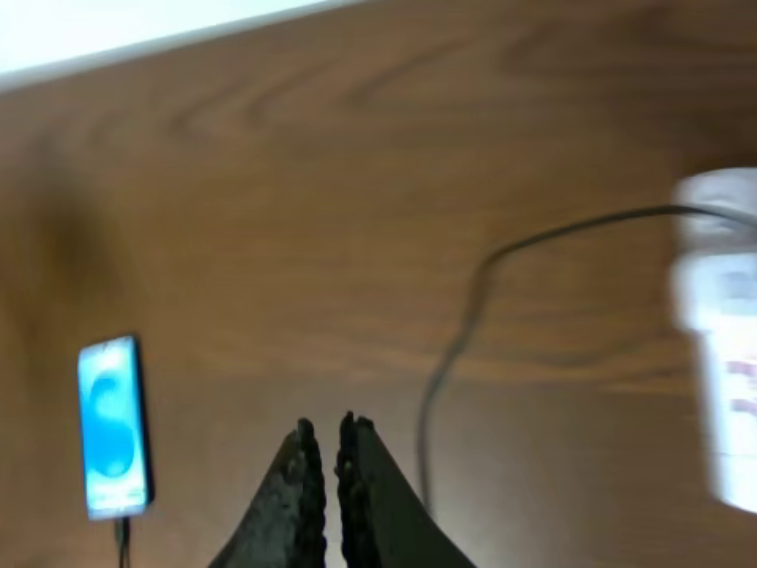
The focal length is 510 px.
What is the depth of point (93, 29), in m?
0.556
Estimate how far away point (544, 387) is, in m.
0.363
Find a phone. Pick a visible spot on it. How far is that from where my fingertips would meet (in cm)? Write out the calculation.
Where the fingertips would meet: pixel (311, 469), depth ≈ 9.5 cm
Phone: pixel (112, 393), depth ≈ 49.4 cm
Forward = object depth - fingertip depth = 49.4 - 9.5 = 39.9 cm
Right of the fingertips ≈ -19.3 cm
Down from the fingertips ≈ 7.4 cm
Total distance = sqrt(forward^2 + right^2 + down^2) = sqrt(39.9^2 + (-19.3)^2 + 7.4^2) = 44.9 cm
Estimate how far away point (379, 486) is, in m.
0.071
